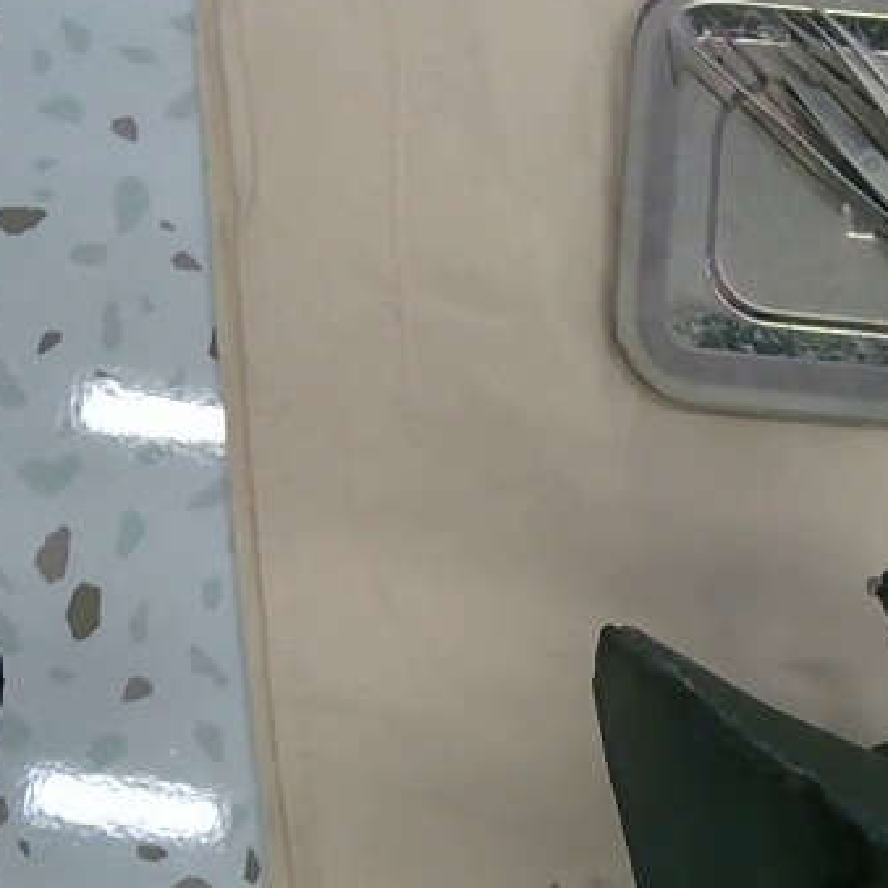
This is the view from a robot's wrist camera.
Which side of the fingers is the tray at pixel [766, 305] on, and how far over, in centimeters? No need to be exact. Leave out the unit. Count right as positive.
16
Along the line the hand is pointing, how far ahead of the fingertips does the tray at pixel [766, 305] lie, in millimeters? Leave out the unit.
216
